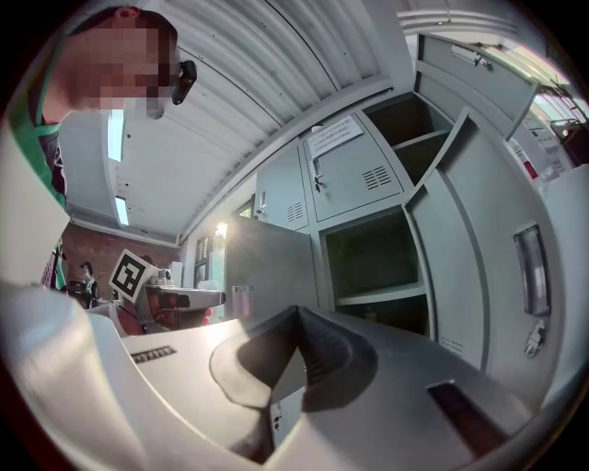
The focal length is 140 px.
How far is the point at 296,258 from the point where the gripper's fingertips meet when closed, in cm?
26.3

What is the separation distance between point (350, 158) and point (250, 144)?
1682 millimetres

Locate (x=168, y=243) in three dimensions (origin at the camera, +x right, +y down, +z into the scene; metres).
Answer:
(-3.842, 0.131, 3.291)

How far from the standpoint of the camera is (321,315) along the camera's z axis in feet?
0.288

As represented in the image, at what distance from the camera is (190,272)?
312.7 centimetres

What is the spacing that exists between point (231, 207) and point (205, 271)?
1.715 m

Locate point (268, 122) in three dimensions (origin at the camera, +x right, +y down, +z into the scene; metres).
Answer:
(-0.333, -1.335, 1.307)

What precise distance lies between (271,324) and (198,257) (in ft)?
14.128

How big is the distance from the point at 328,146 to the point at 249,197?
1901 millimetres

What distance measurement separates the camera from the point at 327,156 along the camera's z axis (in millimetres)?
469

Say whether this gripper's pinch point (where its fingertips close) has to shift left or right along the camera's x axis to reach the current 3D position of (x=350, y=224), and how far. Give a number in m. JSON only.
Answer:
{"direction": "right", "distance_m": 0.157}

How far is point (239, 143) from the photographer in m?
1.499

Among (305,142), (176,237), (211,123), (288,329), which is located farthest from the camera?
(176,237)

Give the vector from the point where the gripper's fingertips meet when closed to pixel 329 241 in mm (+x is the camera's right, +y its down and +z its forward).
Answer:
(112, -44, 346)

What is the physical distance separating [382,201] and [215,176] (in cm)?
240.5

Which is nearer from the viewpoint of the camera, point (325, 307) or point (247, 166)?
point (325, 307)

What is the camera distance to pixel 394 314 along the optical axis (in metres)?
0.494

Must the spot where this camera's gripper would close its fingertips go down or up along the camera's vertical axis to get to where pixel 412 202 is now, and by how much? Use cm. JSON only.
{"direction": "up", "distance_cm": 13.5}

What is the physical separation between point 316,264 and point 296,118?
1651 mm

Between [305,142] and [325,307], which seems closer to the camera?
[325,307]

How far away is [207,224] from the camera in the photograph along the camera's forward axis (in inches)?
110.32

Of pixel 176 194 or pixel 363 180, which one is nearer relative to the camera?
pixel 363 180

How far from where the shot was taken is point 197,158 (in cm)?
155.9

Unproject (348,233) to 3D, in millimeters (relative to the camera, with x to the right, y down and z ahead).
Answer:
(178, -20, 469)

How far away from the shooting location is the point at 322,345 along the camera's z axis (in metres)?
0.075

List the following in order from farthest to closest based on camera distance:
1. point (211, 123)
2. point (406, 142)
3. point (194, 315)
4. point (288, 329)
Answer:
1. point (211, 123)
2. point (406, 142)
3. point (194, 315)
4. point (288, 329)

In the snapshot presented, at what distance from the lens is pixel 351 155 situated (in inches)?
16.09
